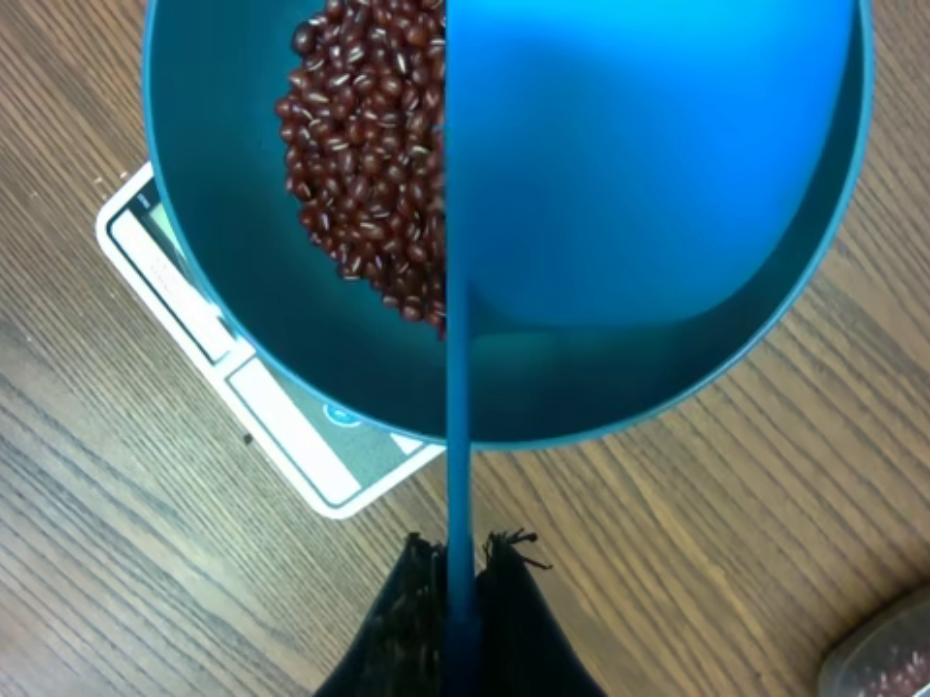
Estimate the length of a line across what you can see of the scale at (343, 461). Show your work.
Physical size ≈ 15.3 cm
Edge pixels: (101, 211), (389, 489)
Apparent size = √((389 − 101)² + (489 − 211)²) = 400 px
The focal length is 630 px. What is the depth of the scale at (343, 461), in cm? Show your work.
Distance = focal length × physical size ÷ apparent size = 630 × 15.3 ÷ 400 = 24.1 cm
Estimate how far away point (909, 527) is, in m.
0.254
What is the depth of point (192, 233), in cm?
15.2
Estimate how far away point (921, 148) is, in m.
0.236
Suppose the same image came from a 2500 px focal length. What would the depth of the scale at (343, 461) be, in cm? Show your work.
Distance = focal length × physical size ÷ apparent size = 2500 × 15.3 ÷ 400 = 95.6 cm
